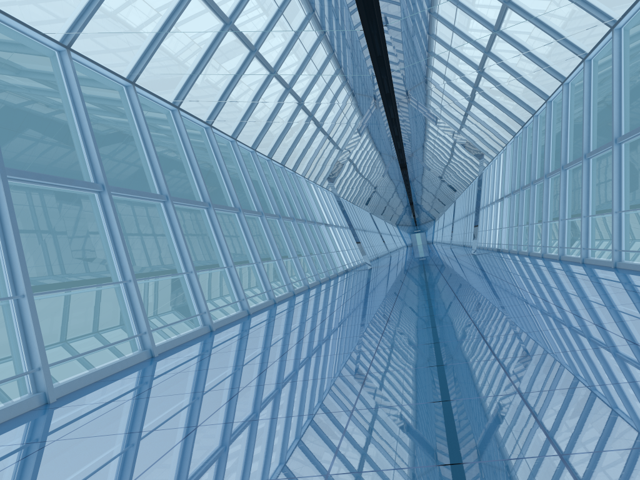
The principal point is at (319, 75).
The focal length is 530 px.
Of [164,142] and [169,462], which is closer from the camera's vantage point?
[169,462]

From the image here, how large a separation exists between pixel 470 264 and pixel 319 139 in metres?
6.74

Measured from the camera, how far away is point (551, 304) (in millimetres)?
6338

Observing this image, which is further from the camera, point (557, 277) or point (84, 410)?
point (557, 277)

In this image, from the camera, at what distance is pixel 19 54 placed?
1858 inches

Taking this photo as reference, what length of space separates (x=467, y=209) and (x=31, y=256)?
3348 cm

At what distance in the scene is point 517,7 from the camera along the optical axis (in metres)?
7.73

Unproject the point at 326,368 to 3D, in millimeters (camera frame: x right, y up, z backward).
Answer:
(57, -2537, -4577)

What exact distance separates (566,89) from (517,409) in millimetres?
12980

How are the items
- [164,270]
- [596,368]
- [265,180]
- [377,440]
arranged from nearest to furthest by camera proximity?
[377,440]
[596,368]
[265,180]
[164,270]

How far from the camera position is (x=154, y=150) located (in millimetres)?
9595

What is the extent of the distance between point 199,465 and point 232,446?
26 cm

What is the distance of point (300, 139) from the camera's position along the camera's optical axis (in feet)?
49.4

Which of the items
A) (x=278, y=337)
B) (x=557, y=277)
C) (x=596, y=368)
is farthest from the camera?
(x=557, y=277)

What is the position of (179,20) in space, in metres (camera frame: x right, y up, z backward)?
(-1.82, 0.70, -6.84)

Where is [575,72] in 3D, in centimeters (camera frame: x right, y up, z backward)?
(655, 6, -1357)

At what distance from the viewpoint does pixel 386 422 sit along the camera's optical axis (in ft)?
9.72

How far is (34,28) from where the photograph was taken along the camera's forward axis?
7.45 meters

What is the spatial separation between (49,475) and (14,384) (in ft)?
145

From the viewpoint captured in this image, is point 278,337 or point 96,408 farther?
point 278,337

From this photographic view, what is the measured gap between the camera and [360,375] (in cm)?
414

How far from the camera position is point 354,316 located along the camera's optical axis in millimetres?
7841

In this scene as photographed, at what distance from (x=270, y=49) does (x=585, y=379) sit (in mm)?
5499
